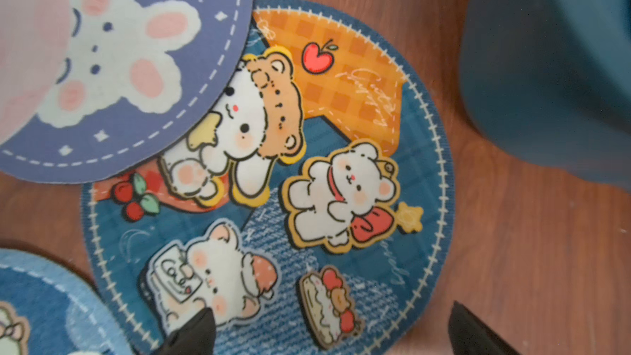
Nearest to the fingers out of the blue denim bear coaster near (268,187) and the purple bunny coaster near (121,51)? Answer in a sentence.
Out of the blue denim bear coaster near (268,187) and the purple bunny coaster near (121,51), the TCP is closer to the blue denim bear coaster.
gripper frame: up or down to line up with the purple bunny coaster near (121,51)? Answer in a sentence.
In the end effector's frame, the vertical direction toward the purple bunny coaster near (121,51) is up.
